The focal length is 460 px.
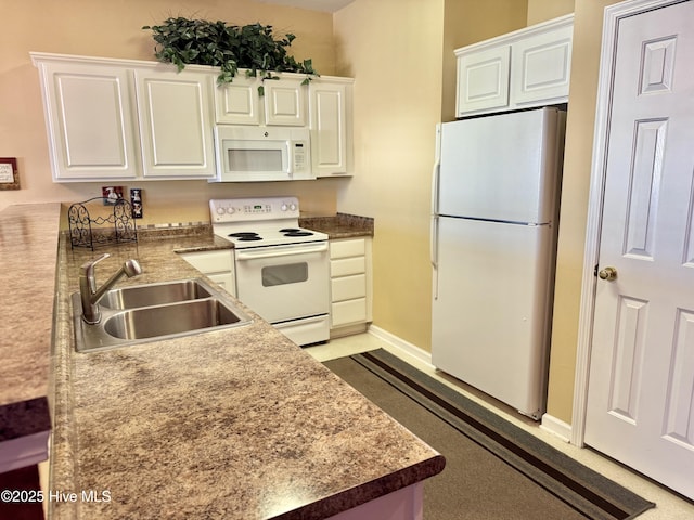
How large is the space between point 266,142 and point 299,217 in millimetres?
804

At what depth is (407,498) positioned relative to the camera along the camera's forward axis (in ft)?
2.86

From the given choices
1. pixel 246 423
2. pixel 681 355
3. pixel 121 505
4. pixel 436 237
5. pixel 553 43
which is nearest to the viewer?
pixel 121 505

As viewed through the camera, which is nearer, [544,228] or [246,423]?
[246,423]

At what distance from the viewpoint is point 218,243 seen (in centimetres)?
337

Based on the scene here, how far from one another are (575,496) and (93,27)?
3.96m

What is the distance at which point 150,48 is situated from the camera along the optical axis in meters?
3.37

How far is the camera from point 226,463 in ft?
2.71

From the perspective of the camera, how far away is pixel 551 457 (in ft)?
7.38

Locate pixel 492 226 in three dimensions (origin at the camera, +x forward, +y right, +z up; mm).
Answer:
(2604, 819, 186)

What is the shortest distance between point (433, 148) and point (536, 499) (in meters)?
2.08

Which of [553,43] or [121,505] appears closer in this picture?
[121,505]

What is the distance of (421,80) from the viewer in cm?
310

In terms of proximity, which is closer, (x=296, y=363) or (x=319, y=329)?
(x=296, y=363)

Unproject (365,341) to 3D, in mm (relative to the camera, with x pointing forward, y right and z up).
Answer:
(3865, 158, -682)

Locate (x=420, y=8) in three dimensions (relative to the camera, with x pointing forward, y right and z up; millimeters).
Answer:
(3033, 479, 1649)

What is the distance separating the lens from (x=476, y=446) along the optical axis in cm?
235

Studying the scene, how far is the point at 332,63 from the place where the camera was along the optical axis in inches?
161

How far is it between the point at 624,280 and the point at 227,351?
5.70 ft

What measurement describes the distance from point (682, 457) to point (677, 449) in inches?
1.4

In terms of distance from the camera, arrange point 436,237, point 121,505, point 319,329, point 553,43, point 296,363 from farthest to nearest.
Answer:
point 319,329 > point 436,237 > point 553,43 > point 296,363 > point 121,505

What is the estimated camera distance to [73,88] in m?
2.89

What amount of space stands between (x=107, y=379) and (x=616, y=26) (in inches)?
91.3
